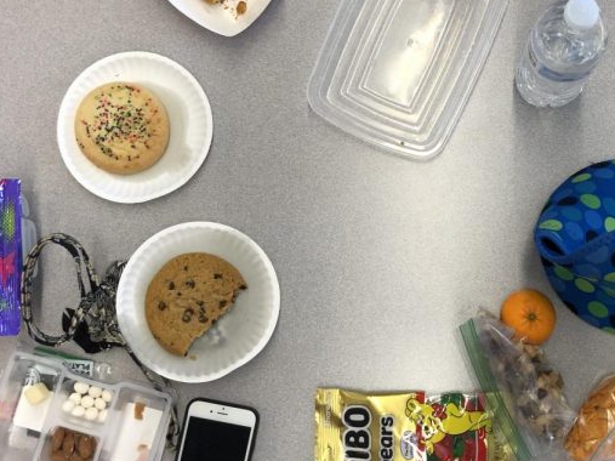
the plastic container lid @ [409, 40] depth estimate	0.853 metres
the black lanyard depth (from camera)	0.783 metres
